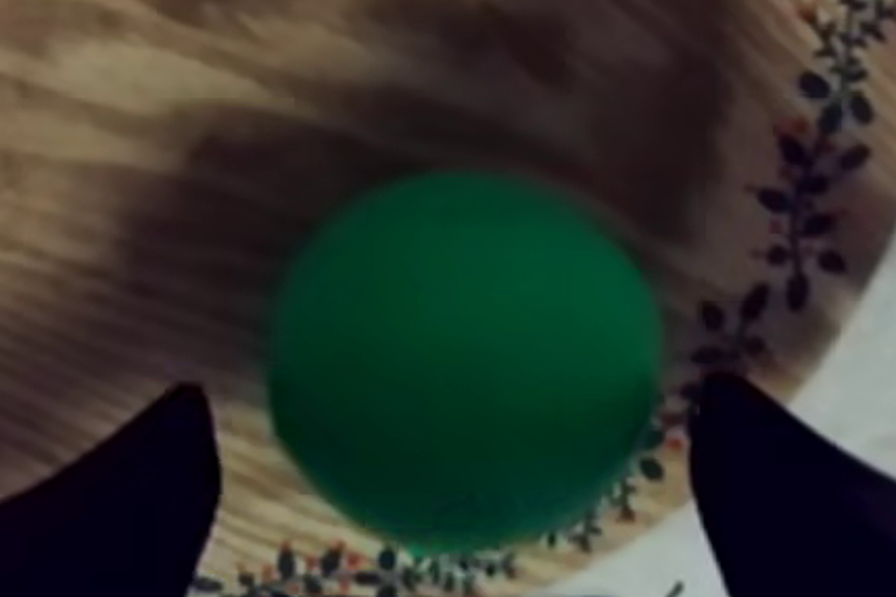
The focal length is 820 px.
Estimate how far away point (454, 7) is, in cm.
14.1
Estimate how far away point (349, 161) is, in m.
0.15
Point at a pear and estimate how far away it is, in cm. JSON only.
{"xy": [464, 360], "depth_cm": 11.0}
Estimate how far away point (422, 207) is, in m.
0.12
